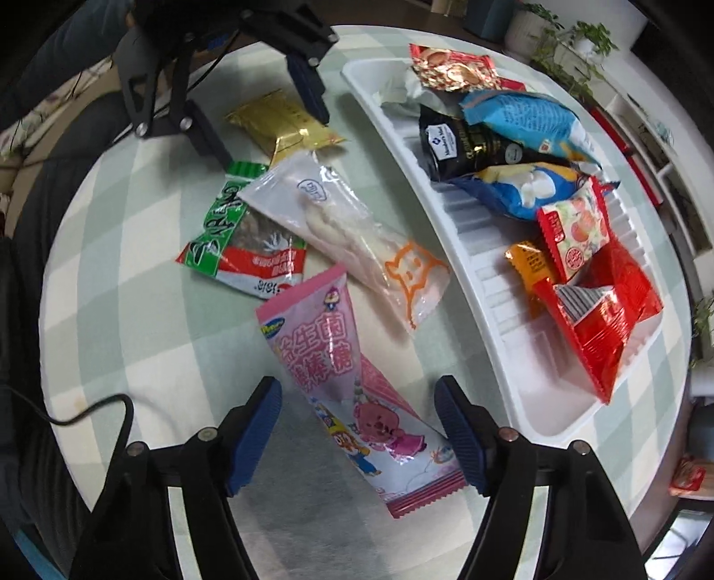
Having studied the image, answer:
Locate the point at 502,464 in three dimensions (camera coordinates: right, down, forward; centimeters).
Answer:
(4.2, 4.6, 6.3)

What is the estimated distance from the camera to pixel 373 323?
4.84 inches

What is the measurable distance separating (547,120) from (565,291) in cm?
9.9

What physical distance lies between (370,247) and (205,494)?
10.4cm

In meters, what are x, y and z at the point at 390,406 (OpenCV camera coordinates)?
(0.012, 0.036, 0.096)

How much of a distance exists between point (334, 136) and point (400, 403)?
145 mm

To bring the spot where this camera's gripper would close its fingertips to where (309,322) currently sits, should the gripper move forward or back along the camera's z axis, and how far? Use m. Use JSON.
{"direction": "back", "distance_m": 0.028}

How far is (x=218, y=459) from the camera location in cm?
6.5

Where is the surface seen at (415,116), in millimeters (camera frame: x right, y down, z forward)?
(37, -123, 143)

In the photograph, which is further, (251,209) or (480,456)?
(251,209)

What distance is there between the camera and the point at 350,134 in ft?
0.49

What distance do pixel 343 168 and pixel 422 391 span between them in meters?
0.12

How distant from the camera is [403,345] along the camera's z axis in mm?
122

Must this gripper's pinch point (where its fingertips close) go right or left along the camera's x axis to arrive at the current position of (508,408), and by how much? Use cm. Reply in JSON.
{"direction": "right", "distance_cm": 5.8}

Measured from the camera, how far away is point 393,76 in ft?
0.43

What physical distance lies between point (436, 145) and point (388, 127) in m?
0.03

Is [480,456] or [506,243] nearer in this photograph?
[480,456]

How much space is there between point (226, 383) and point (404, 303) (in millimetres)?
87

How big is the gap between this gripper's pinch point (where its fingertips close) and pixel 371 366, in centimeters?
2.0

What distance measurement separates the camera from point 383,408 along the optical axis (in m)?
0.10

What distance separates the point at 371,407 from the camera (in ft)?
0.31

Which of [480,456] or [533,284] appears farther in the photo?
[533,284]

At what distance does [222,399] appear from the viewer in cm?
11.1

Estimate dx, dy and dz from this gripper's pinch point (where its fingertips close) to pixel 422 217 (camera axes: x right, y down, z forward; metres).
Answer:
(0.033, -0.084, 0.007)

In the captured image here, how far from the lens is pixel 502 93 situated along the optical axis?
0.10 metres
